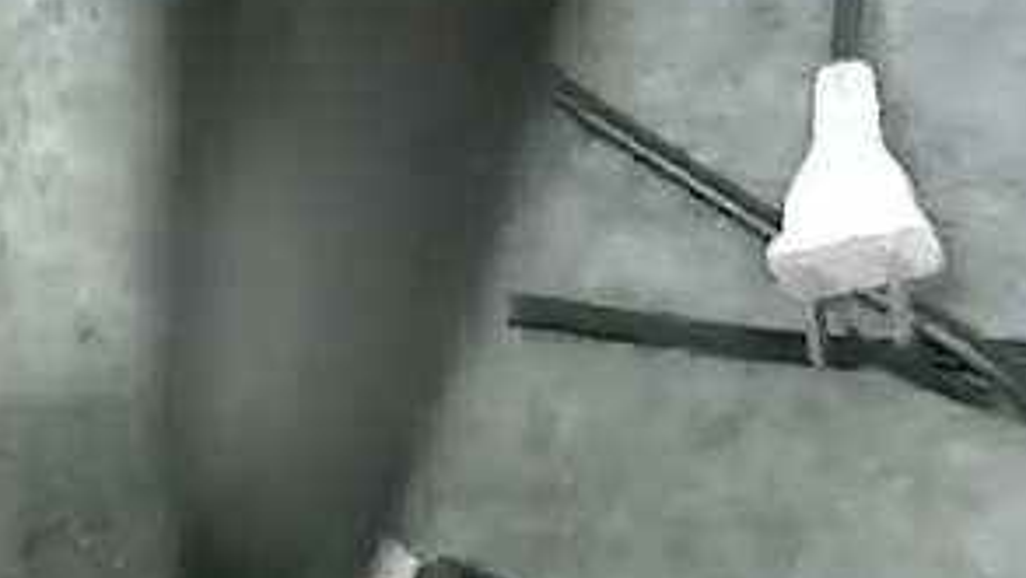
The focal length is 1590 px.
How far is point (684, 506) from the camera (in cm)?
24.1
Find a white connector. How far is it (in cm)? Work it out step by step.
Pixel: (856, 232)
Opposite edges: (774, 235), (907, 182)
Apparent span = √((907 − 774)² + (235 − 182)²) = 143 px
Actual span ≈ 2.1 cm
Distance from the camera = focal length × actual span / apparent span = 1590 × 2.1 / 143 = 23.3 cm
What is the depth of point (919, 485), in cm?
23.9
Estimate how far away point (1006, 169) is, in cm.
26.1
